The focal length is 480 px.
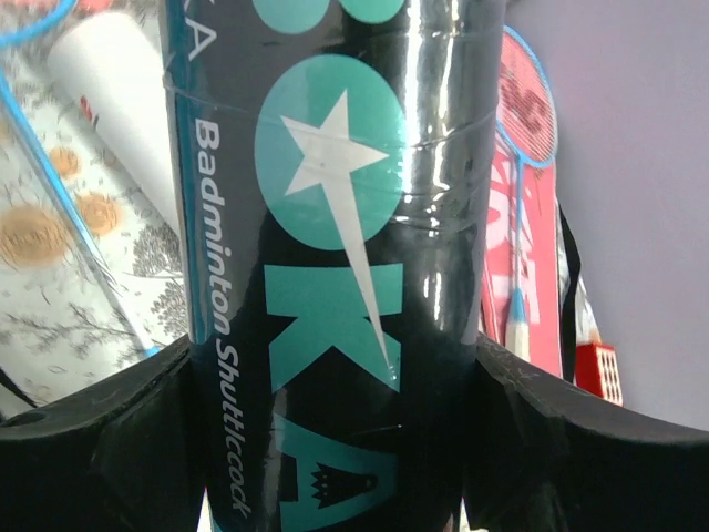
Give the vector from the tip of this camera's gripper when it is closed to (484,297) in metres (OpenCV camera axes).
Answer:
(0.156, 0.016, 0.407)

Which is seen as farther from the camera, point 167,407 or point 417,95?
point 167,407

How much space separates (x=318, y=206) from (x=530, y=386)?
54 mm

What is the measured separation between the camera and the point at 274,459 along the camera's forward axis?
88 mm

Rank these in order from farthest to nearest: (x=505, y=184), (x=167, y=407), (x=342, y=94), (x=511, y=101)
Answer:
(x=511, y=101) > (x=505, y=184) > (x=167, y=407) > (x=342, y=94)

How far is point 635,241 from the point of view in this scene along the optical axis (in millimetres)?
725

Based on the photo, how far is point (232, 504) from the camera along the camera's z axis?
3.91 inches

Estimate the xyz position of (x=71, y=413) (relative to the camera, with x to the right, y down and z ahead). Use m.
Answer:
(-0.044, 0.023, 0.073)

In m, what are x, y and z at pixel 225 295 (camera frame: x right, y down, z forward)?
(-0.021, 0.005, 0.079)

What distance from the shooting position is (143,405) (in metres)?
0.08

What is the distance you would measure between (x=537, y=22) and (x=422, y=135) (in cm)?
87.7

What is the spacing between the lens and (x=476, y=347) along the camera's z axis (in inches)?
4.14

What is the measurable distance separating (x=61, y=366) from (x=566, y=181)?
763 millimetres

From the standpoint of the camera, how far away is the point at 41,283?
28.2cm

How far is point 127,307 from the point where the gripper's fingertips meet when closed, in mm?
217

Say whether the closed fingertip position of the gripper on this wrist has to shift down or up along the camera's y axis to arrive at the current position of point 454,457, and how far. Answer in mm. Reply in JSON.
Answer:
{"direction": "down", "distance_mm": 20}

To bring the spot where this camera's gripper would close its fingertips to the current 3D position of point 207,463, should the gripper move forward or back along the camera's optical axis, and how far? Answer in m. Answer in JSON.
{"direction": "back", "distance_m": 0.045}

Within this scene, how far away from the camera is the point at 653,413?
731 mm

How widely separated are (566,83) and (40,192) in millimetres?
769

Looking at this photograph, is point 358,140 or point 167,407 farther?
point 167,407

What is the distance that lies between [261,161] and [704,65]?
0.79m

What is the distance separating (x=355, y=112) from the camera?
6.7 centimetres

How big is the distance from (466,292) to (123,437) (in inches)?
2.44

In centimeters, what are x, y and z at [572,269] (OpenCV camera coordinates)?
(32.8, 0.6, 71.9)

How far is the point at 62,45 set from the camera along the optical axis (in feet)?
0.92

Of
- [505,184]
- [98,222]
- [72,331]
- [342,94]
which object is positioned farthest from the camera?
[505,184]

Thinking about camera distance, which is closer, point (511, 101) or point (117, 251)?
point (117, 251)
